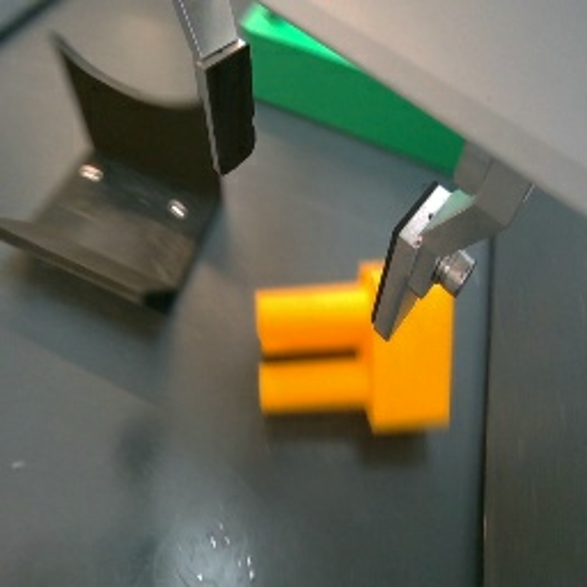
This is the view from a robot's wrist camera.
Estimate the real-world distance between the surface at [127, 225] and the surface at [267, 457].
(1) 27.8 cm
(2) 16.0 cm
2
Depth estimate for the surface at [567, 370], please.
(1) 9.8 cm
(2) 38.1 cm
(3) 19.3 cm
3
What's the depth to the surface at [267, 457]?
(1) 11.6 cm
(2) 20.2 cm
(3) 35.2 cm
2
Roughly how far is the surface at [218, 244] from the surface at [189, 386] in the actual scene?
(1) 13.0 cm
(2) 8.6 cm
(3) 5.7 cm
2
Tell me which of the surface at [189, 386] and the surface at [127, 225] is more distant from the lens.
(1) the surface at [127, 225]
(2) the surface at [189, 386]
1
